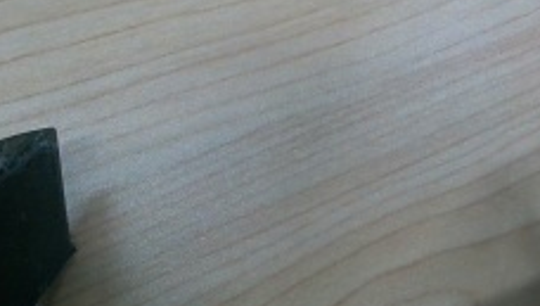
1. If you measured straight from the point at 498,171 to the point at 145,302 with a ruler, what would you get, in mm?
The Euclidean distance from the point at 498,171 to the point at 145,302 measures 72mm.
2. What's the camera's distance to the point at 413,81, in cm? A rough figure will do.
From the lens, the point at 413,81 is about 11cm away.
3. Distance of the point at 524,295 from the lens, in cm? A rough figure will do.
Looking through the camera, the point at 524,295 is about 9cm away.
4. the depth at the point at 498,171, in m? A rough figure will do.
The depth of the point at 498,171 is 0.10m.
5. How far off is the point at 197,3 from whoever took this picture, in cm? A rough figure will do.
In this image, the depth of the point at 197,3 is roughly 12cm.
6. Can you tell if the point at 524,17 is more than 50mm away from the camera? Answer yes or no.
Yes
